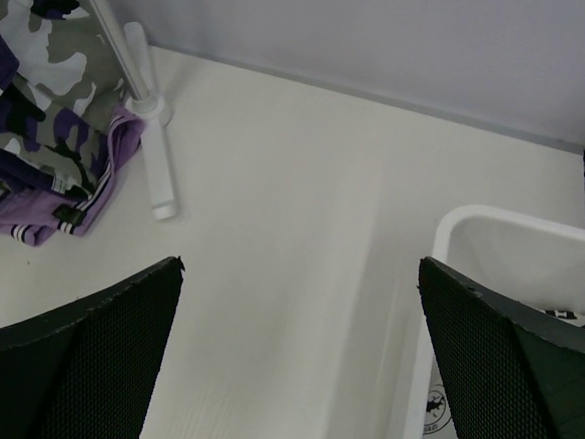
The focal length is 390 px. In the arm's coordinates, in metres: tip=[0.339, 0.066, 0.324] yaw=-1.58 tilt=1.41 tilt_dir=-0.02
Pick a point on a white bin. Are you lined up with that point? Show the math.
White bin: pixel (544, 264)
Spot straight below the gripper: (289, 378)
Offset right in the picture ≈ 0.233 m
Offset up in the picture ≈ 0.082 m
Picture right, in the arm's axes = (cos(yaw), sin(yaw)) = (cos(-1.58), sin(-1.58)) = (-0.009, -1.000)
Picture up, in the arm's axes = (-sin(yaw), cos(yaw)) = (1.000, -0.009)
Move = offset right × picture right + offset up × picture up = 0.233 × (-0.009, -1.000) + 0.082 × (1.000, -0.009) = (0.080, -0.234) m
New position = tip + move = (0.339, 0.066) + (0.080, -0.234) = (0.419, -0.168) m
Distance to move = √(0.080² + (-0.234)²) = 0.247 m
Lined up (within 0.02 m)? 0.247 ≥ 0.02, so no
